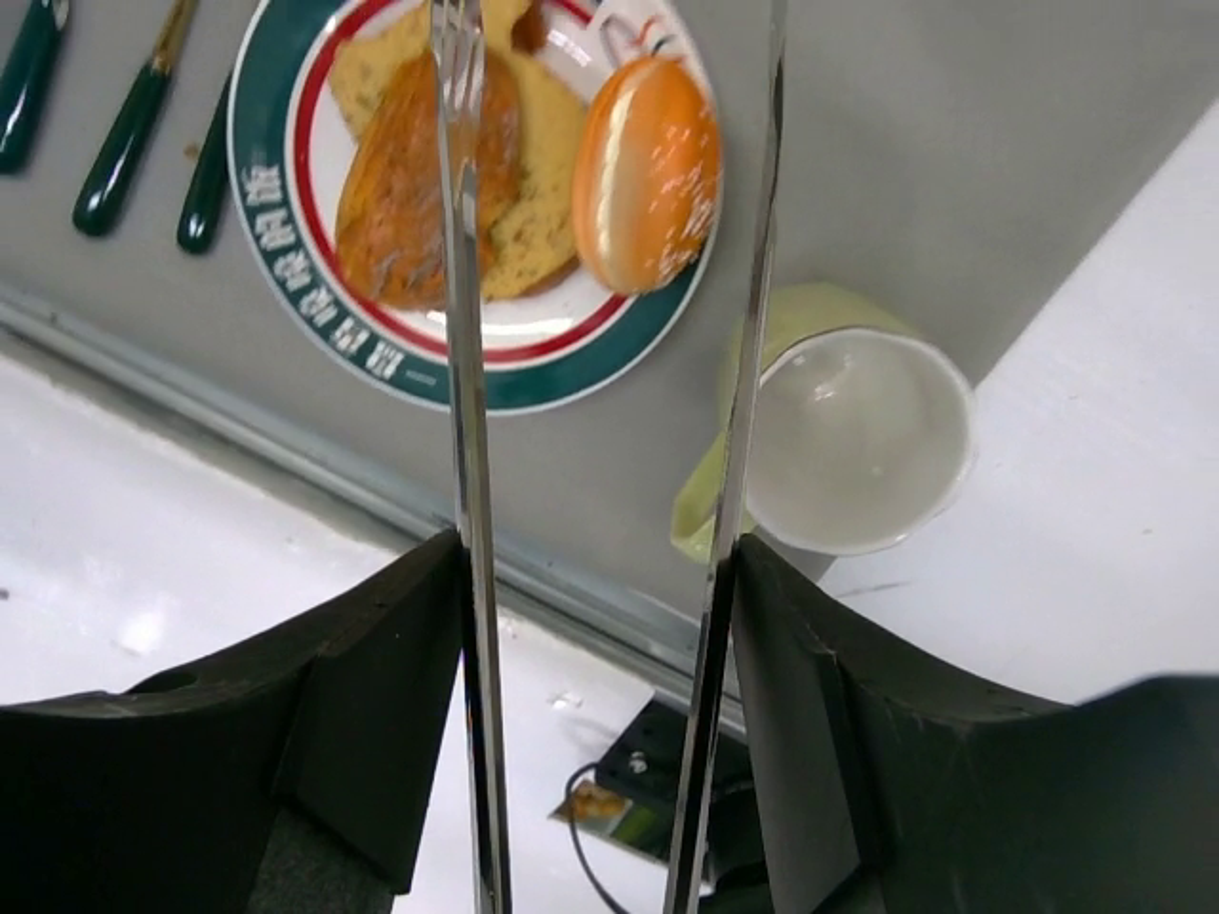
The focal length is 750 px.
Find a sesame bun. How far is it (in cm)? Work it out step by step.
Pixel: (644, 181)
Edges: (632, 291), (662, 55)
Size in the image = √((662 - 632)² + (291 - 55)²) = 238 px
Real size ≈ 8.2 cm
Distance = focal length · real size / size in the image = 750 · 8.2 / 238 = 25.8 cm
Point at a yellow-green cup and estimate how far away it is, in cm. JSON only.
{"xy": [861, 452], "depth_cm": 27.9}
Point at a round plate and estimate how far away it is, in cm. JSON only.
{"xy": [557, 343], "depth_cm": 33.8}
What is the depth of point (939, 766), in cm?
5.0
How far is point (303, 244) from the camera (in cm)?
32.1
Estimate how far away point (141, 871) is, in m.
0.06
